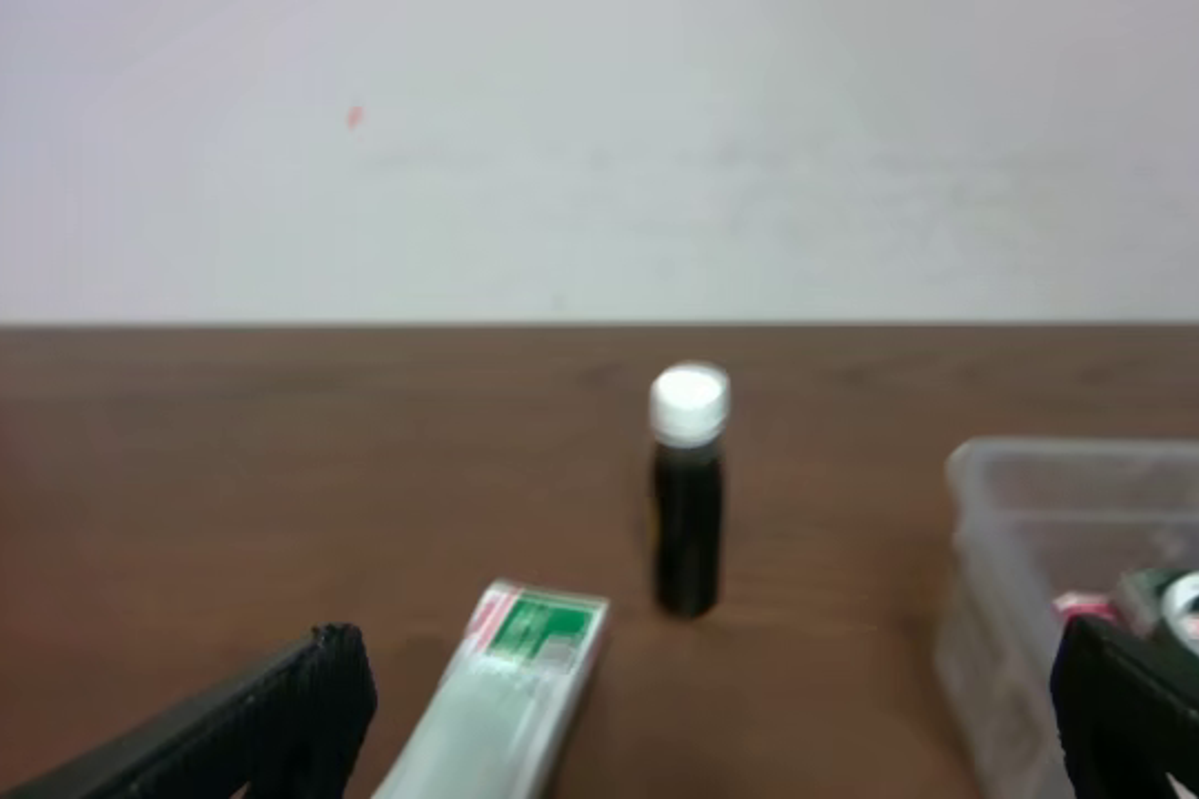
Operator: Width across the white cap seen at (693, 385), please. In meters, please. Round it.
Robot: 0.03 metres.
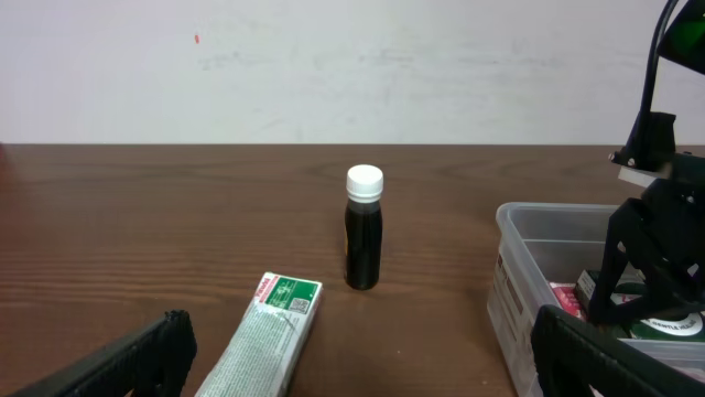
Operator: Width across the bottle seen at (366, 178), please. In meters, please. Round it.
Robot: 0.03 metres.
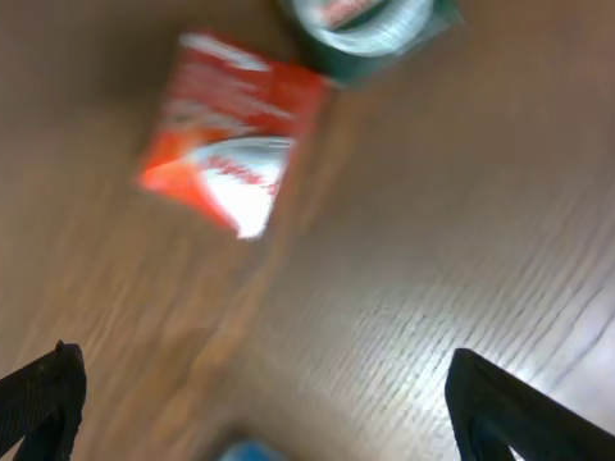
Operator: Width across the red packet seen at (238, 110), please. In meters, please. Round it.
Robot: 0.07 metres.
